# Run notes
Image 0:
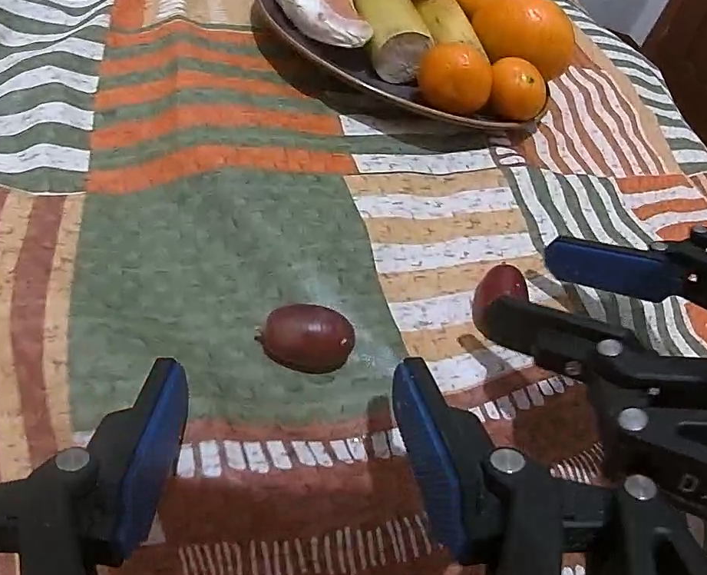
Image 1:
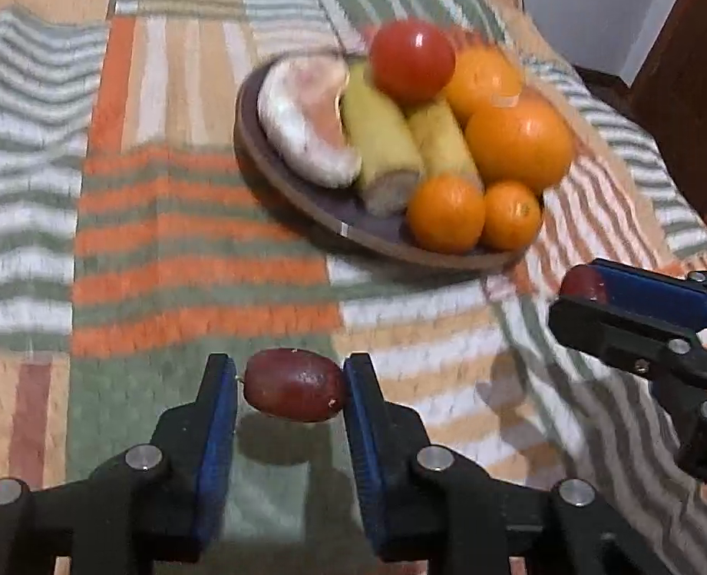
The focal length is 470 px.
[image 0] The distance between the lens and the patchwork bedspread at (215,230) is 6.5 inches.
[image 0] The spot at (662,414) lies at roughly 3.6 inches from the camera.
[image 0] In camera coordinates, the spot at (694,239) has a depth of 6.1 inches.
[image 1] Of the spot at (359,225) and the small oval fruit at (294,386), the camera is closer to the small oval fruit at (294,386).
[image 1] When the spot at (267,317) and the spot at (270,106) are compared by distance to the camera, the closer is the spot at (267,317).
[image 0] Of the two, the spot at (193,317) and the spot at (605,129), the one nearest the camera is the spot at (193,317).
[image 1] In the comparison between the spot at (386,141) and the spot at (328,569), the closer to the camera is the spot at (328,569).
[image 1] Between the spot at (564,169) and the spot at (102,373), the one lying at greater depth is the spot at (564,169).
